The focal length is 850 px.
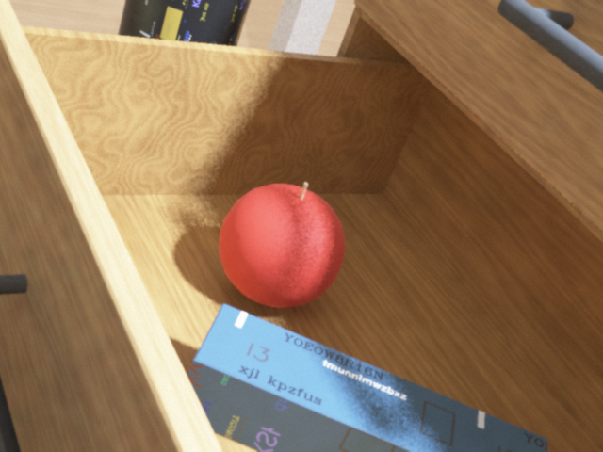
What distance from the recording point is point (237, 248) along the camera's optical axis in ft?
1.510

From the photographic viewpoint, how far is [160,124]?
1.687ft

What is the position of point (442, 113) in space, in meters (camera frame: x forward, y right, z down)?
(0.590, 0.098, -0.078)

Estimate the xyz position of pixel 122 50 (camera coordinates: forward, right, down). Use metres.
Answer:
(0.470, -0.100, -0.098)

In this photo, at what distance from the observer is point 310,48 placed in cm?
256.3

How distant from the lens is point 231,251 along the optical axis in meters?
0.464

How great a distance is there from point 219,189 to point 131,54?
0.126 metres

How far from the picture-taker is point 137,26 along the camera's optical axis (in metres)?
0.567

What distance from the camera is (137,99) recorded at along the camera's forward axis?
0.495 meters

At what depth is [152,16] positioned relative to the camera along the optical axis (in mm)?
557

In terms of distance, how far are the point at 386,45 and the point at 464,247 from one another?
0.479 ft

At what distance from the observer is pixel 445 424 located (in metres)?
0.402

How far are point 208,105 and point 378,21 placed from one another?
115mm

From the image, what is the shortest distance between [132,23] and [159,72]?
98 mm

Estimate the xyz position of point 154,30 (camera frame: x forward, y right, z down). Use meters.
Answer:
(0.561, -0.097, -0.130)

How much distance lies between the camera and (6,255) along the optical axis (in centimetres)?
37.4
